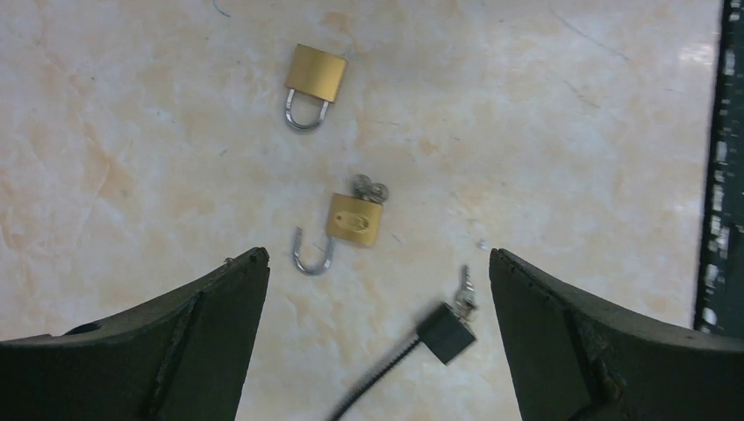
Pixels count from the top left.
From the image, the width of the brass padlock seen at (x=318, y=67) is estimated at 3.7 cm.
In camera coordinates, the brass padlock seen at (x=318, y=67) has a depth of 26.5 cm.
Tip to tip, the brass padlock seen at (x=318, y=67) measures about 5.7 cm.
